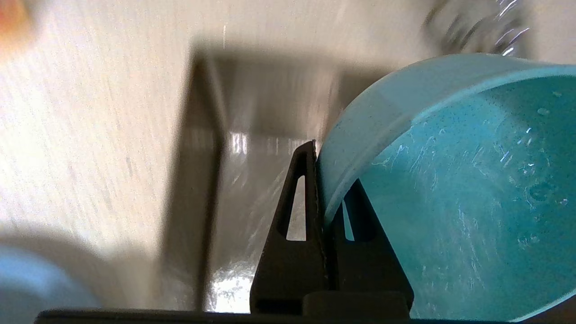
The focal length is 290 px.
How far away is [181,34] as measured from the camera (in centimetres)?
26.5

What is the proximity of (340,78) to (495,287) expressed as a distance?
250 mm

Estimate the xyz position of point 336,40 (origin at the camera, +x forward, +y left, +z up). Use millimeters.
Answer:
(299, -44, 129)

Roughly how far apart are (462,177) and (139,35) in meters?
0.273

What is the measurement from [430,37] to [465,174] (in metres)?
0.244

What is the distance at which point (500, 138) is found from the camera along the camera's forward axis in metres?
0.133

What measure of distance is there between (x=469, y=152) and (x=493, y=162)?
12 mm

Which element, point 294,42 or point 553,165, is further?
point 294,42

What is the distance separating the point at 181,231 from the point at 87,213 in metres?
0.070

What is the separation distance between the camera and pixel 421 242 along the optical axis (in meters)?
0.151

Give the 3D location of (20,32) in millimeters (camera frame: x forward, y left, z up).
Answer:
(236, 221, 110)

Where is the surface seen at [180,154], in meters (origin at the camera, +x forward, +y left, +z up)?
(0.239, 0.091, 0.011)

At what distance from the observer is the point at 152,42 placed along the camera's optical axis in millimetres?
257

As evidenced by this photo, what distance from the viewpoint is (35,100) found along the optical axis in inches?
8.87

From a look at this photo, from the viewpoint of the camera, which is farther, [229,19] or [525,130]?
[229,19]

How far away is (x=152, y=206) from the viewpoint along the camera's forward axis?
222mm

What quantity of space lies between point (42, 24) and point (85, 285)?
0.705 ft

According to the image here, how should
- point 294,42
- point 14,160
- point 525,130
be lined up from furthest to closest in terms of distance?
point 294,42, point 14,160, point 525,130

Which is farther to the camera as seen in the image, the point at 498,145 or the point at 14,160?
the point at 14,160

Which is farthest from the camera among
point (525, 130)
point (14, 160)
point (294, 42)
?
point (294, 42)

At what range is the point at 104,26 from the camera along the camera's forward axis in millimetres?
252

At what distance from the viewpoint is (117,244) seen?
211 mm

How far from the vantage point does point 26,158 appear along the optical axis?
0.702 feet
